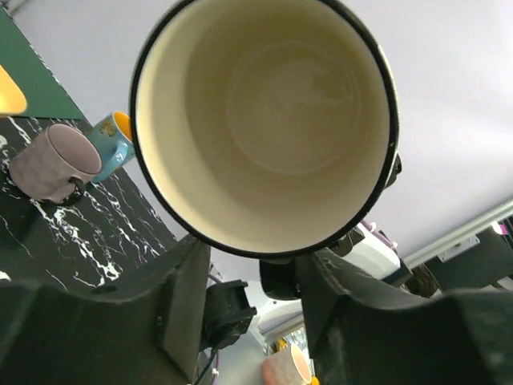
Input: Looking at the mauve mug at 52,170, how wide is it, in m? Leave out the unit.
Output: 0.116
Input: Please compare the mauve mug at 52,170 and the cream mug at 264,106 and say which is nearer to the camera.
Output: cream mug
